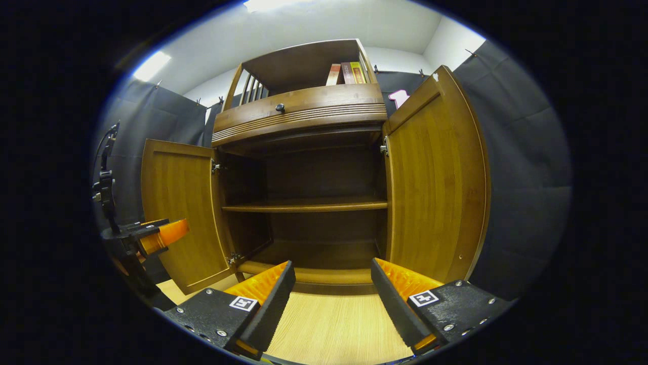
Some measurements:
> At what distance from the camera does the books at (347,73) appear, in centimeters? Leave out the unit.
53.2
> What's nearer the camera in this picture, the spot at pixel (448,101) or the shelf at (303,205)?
spot at pixel (448,101)
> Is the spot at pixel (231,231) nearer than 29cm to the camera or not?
no
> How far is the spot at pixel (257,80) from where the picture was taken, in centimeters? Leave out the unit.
70.6
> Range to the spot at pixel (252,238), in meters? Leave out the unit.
0.644
